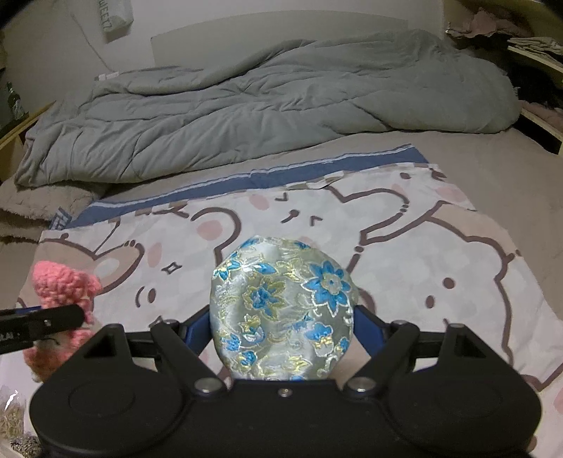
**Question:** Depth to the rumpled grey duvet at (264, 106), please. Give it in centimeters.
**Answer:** 62.8

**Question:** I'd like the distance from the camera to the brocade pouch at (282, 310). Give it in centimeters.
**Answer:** 11.6

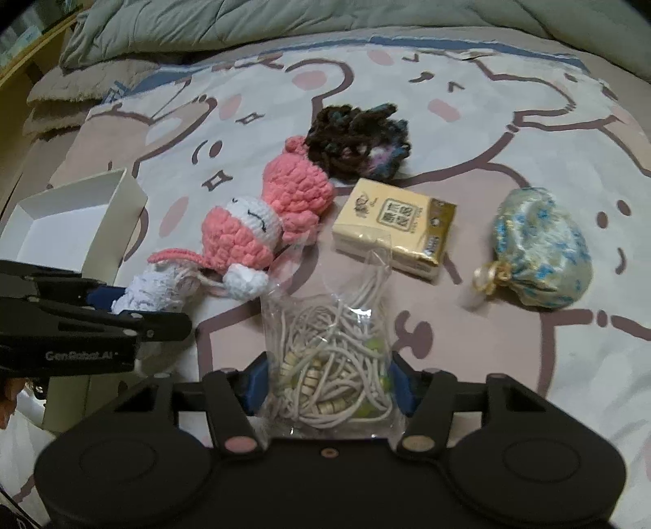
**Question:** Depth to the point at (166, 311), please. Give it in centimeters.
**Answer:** 17.1

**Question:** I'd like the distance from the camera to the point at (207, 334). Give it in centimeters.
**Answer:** 19.9

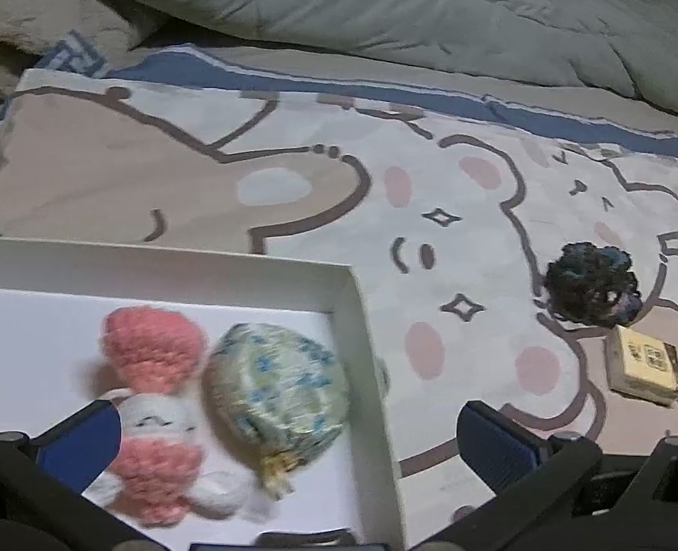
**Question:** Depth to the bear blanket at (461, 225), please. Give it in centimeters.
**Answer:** 45.2

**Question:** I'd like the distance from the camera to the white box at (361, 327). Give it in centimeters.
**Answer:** 31.9

